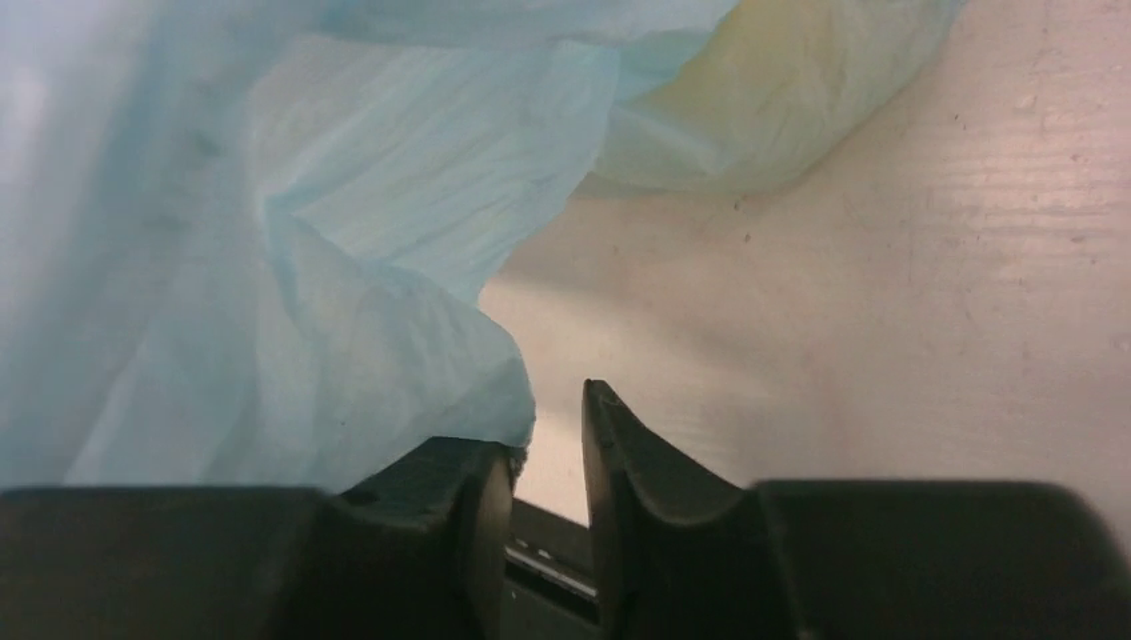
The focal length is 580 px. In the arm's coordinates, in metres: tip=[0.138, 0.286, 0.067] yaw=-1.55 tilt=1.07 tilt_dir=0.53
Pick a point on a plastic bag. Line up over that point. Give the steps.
Plastic bag: pixel (803, 63)
Spot straight below the gripper: (679, 371)
Offset right in the picture: about 0.047 m
Offset up in the picture: about 0.088 m
Picture right, in the arm's axes = (cos(yaw), sin(yaw)) = (cos(-1.55), sin(-1.55)) = (0.021, -1.000)
Picture up, in the arm's axes = (-sin(yaw), cos(yaw)) = (1.000, 0.021)
Move = offset right * picture right + offset up * picture up = 0.047 * (0.021, -1.000) + 0.088 * (1.000, 0.021) = (0.089, -0.045) m
New position = tip + move = (0.138, 0.286) + (0.089, -0.045) = (0.227, 0.241) m
Length of the move = sqrt(0.089^2 + (-0.045)^2) = 0.100 m
Lined up before the move (within 0.02 m)? 0.100 >= 0.02, so no
